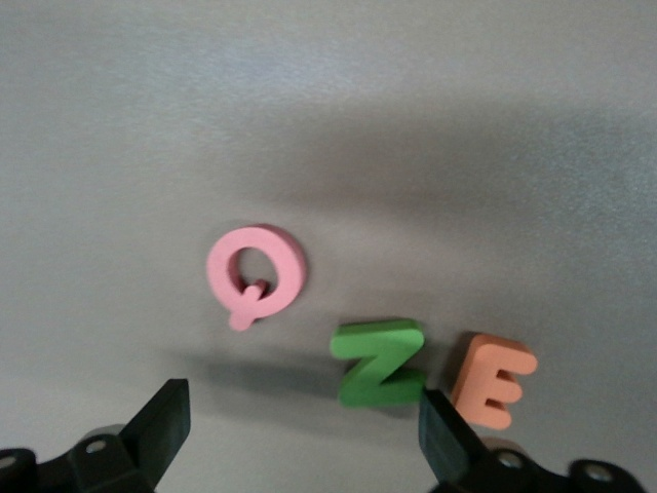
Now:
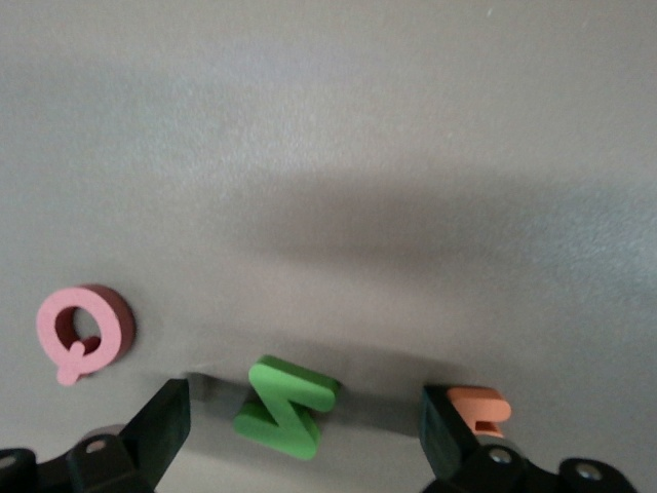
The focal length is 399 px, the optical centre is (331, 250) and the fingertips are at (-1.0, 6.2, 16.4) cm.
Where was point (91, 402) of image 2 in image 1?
[256, 348]
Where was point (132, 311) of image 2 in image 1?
[305, 253]
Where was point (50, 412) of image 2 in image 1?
[216, 357]
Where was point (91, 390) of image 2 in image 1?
[258, 336]
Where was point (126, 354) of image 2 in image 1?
[298, 298]
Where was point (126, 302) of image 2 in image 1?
[299, 243]
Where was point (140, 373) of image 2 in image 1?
[307, 317]
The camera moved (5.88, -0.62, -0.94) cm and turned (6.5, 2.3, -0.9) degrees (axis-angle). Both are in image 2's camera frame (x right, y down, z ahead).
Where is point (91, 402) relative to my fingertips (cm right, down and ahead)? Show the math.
In image 1: (256, 348)
Lens distortion: small
Corrected for the turn = (256, 348) rotated by (-6.5, -2.3, 0.9) degrees = (234, 397)
Shift in x = 234 - 91 = 143 px
Pixels from centre = 234 - 331 = -97 px
Depth = (focal length · move right - pixels from centre · move ahead) / shift = (399 · 5.88 - (-97) · (-0.94)) / 143 = (2346.12 - 91.18) / 143 = 2254.94 / 143 = 15.8 cm
Right of the camera = (x - centre x) · depth / focal length = (91 - 331) · 15.8 / 399 = -9.5 cm
Down from the camera = (y - centre y) · depth / focal length = (402 - 250) · 15.8 / 399 = 6.0 cm
Offset = (right, down, depth) - fingertips = (-9.5, 6.0, 15.8) - (-1.0, 6.2, 16.4) = (-8.5, -0.2, -0.6) cm
Between the fingers? no
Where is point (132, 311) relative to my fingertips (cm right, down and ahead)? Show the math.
In image 1: (305, 253)
Lens distortion: small
Corrected for the turn = (305, 253) rotated by (-6.5, -2.3, 0.9) degrees = (288, 298)
Shift in x = 288 - 132 = 156 px
Pixels from centre = 288 - 331 = -43 px
Depth = (focal length · move right - pixels from centre · move ahead) / shift = (399 · 5.88 - (-43) · (-0.94)) / 156 = (2346.12 - 40.42) / 156 = 2305.7 / 156 = 14.8 cm
Right of the camera = (x - centre x) · depth / focal length = (132 - 331) · 14.8 / 399 = -7.4 cm
Down from the camera = (y - centre y) · depth / focal length = (311 - 250) · 14.8 / 399 = 2.3 cm
Offset = (right, down, depth) - fingertips = (-7.4, 2.3, 14.8) - (-1.0, 6.2, 16.4) = (-6.4, -3.9, -1.6) cm
Between the fingers? no
